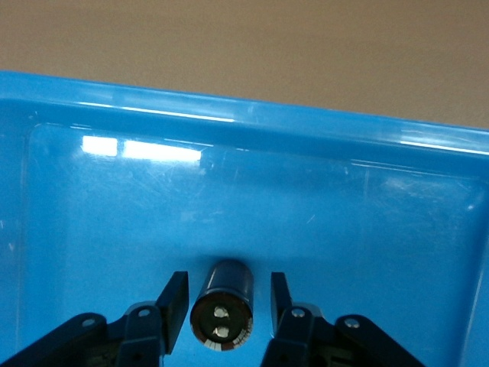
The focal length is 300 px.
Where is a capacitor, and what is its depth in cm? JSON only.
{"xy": [221, 315], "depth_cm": 14.0}
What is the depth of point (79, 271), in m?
0.19
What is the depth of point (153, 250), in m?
0.19
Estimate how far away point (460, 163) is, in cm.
15.5
